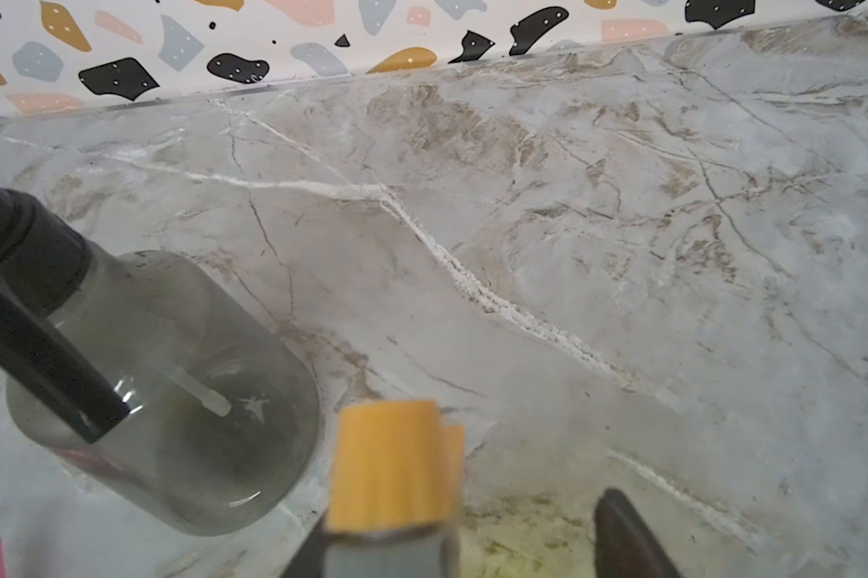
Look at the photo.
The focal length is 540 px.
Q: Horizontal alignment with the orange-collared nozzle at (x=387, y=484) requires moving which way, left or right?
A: Left
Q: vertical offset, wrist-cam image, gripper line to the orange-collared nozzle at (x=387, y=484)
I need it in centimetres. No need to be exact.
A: Up by 3 cm
